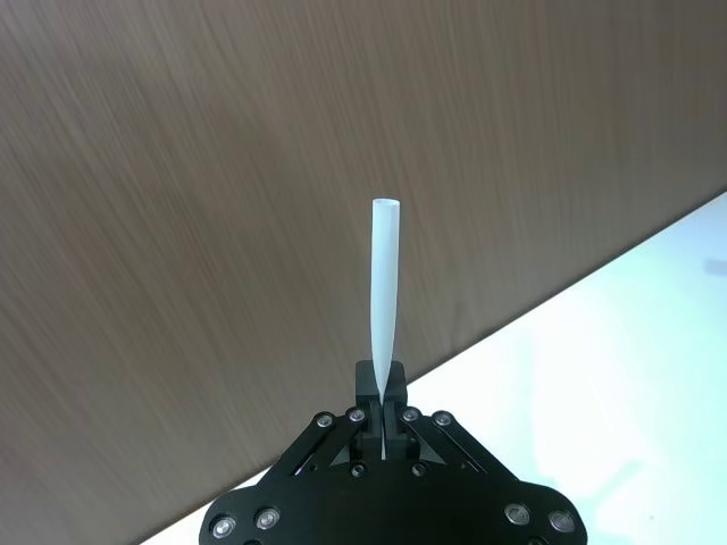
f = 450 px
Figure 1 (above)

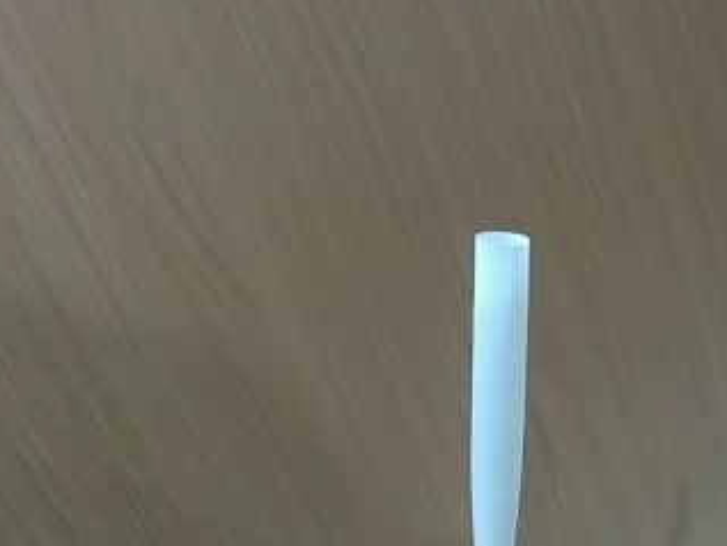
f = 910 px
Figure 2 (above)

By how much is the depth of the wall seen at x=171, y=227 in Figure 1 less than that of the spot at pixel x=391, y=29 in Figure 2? 7.7 centimetres
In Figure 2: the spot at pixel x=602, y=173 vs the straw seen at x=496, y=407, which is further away the spot at pixel x=602, y=173
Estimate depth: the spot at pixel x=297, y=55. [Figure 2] 39.2 centimetres
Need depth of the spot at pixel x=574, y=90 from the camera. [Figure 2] 43.8 centimetres
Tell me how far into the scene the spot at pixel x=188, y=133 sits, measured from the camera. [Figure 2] 37.9 centimetres
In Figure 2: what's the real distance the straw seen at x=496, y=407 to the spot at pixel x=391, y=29 28.1 centimetres
